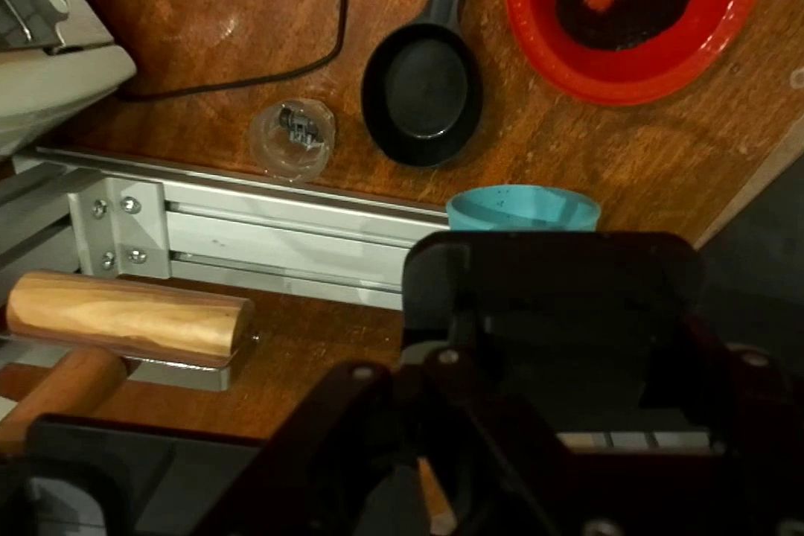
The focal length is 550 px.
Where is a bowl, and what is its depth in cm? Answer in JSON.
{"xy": [629, 77], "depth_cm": 36.7}
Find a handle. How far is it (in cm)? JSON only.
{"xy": [150, 321], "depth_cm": 28.7}
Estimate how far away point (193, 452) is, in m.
0.195
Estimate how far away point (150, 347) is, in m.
0.287
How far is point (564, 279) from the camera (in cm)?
15.2
